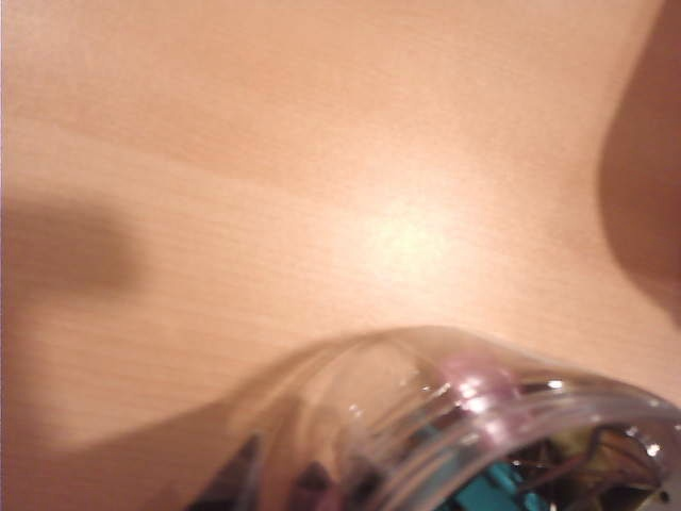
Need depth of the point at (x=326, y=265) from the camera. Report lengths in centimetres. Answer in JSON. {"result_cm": 12.8}
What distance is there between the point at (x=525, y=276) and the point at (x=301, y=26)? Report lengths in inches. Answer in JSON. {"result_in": 3.6}
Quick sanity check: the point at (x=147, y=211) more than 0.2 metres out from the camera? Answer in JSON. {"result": false}
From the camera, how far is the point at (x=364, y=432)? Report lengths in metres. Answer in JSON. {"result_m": 0.104}
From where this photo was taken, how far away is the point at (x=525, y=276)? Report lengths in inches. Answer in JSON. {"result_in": 5.5}
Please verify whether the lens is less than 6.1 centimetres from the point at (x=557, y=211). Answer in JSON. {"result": false}
